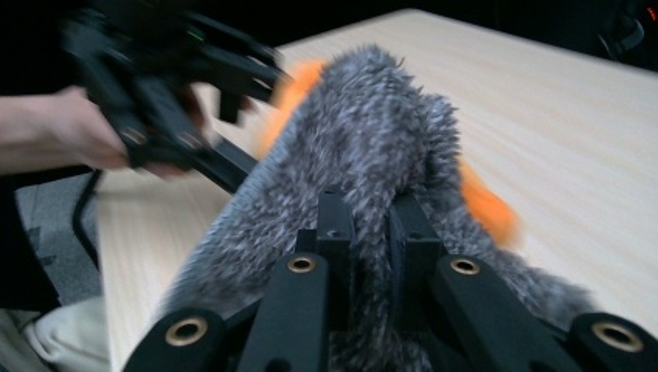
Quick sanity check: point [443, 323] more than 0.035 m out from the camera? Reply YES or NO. YES
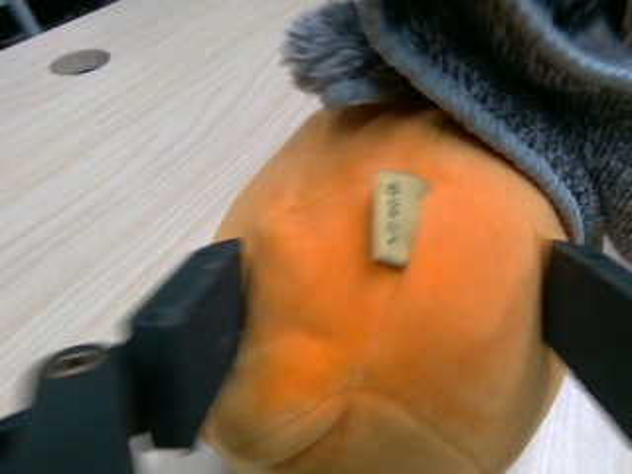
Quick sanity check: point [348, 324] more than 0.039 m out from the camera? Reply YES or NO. YES
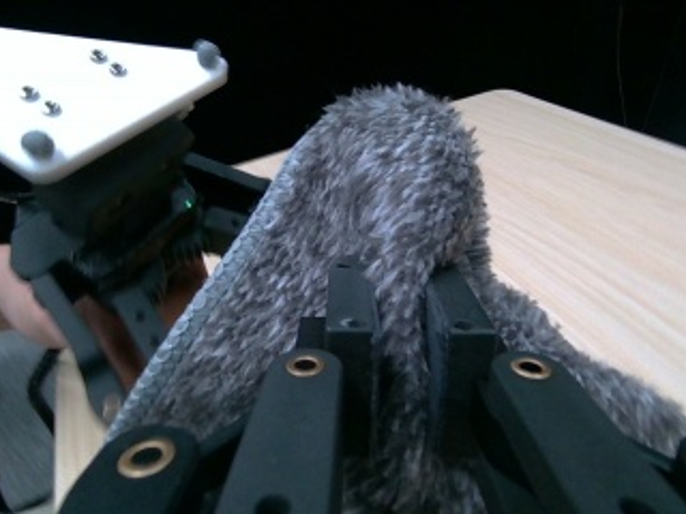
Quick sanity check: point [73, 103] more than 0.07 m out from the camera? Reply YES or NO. YES
